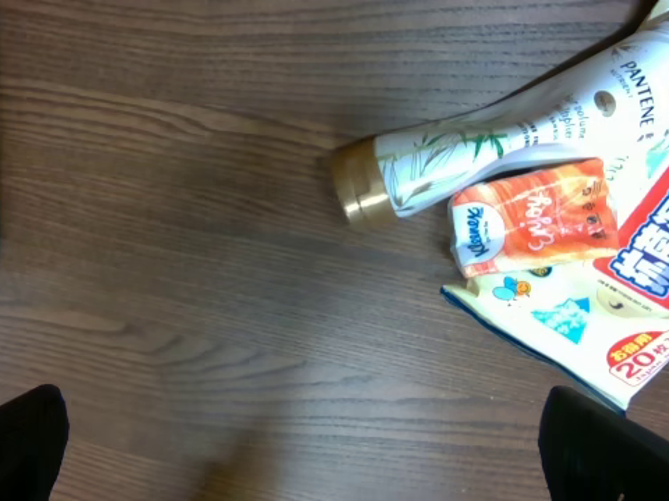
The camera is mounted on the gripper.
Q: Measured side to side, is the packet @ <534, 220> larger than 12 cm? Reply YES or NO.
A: NO
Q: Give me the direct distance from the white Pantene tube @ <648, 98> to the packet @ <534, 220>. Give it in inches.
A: roughly 2.8 in
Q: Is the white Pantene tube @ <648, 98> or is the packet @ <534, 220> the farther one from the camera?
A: the packet
